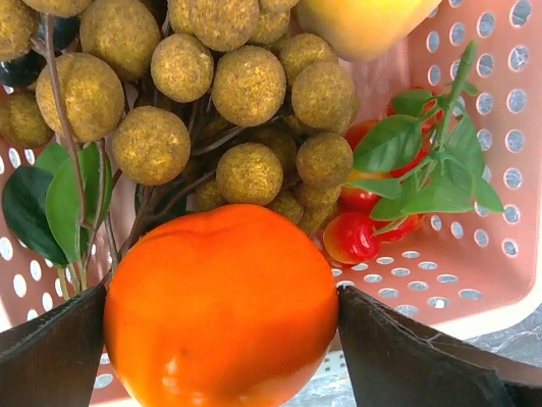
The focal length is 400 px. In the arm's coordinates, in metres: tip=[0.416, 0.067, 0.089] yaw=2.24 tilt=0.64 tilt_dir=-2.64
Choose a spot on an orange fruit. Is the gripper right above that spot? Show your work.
Orange fruit: at (215, 291)
Spot straight below the gripper: (221, 291)
Error right in the image ≈ -0.005 m
Error up in the image ≈ 0.014 m
Image right, in the arm's axes = (cos(yaw), sin(yaw)) = (cos(2.24), sin(2.24)) = (-0.620, 0.784)
Image up, in the arm's axes = (-sin(yaw), cos(yaw)) = (-0.784, -0.620)
Move = error right × image right + error up × image up = -0.005 × (-0.620, 0.784) + 0.014 × (-0.784, -0.620) = (-0.008, -0.013) m
Target = tip + move = (0.416, 0.067) + (-0.008, -0.013) = (0.408, 0.054) m
Length of the move = √((-0.008)² + (-0.013)²) = 0.015 m
Lined up (within 0.02 m)? 0.015 < 0.02, so yes
